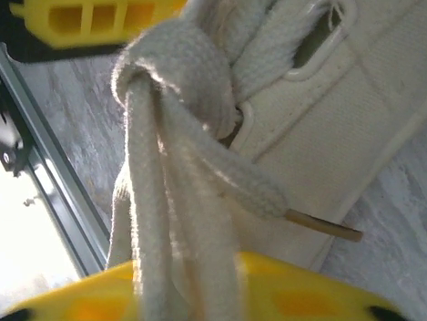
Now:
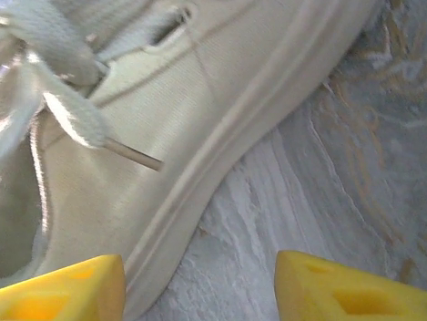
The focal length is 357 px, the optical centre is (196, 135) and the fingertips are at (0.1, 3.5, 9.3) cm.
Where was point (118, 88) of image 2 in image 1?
[264, 141]
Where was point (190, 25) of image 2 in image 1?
[347, 28]
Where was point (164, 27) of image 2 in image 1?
[306, 36]
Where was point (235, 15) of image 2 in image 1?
out of view
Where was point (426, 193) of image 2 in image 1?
out of view
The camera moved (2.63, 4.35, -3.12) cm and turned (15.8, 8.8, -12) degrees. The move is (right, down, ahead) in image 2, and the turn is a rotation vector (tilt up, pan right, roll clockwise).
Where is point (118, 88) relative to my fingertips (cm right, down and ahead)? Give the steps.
Same point in image 1: (264, 141)
Lens distortion: small
With the camera's turn undone = (264, 141) rotated by (-15.8, -8.8, 12) degrees = (197, 250)
Shift in y = 250 − 88 = 162 px
Pixels from centre = 250 − 135 = 115 px
Depth = (focal length × move down − pixels from centre × move ahead) / shift = (357 × 4.35 − 115 × (-3.12)) / 162 = (1552.95 − (-358.8)) / 162 = 1911.75 / 162 = 11.8 cm
Right of the camera = (x − centre x) × depth / focal length = (118 − 196) × 11.8 / 357 = -2.6 cm
Down from the camera = (y − centre y) × depth / focal length = (88 − 135) × 11.8 / 357 = -1.6 cm
From the fingertips = (right, down, depth) − fingertips = (-2.6, -1.6, 11.8) − (0.1, 3.5, 9.3) = (-2.7, -5.1, 2.5) cm
Would closing now pinch that exact spot? no
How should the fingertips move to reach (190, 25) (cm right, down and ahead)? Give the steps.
Same point in image 1: (347, 28)
Lens distortion: small
With the camera's turn undone = (347, 28) rotated by (-15.8, -8.8, 12) degrees = (290, 157)
Shift in y = 157 − 25 = 132 px
Pixels from centre = 157 − 135 = 22 px
Depth = (focal length × move down − pixels from centre × move ahead) / shift = (357 × 4.35 − 22 × (-3.12)) / 132 = (1552.95 − (-68.64)) / 132 = 1621.59 / 132 = 12.3 cm
Right of the camera = (x − centre x) × depth / focal length = (190 − 196) × 12.3 / 357 = -0.2 cm
Down from the camera = (y − centre y) × depth / focal length = (25 − 135) × 12.3 / 357 = -3.8 cm
From the fingertips = (right, down, depth) − fingertips = (-0.2, -3.8, 12.3) − (0.1, 3.5, 9.3) = (-0.3, -7.3, 3.0) cm
Would closing now pinch that exact spot? no
